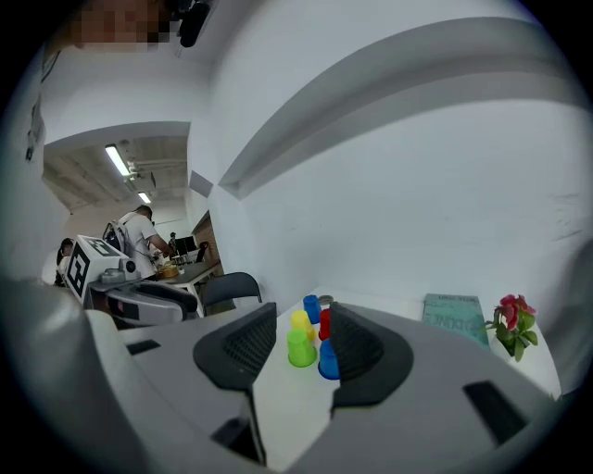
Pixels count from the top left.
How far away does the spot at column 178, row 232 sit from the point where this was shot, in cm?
416 cm
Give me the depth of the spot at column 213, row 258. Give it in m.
2.78 m
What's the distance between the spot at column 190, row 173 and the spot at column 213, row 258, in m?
2.35 m
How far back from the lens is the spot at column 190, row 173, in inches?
36 in
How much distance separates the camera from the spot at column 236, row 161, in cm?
70 cm
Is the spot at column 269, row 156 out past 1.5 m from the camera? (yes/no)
no
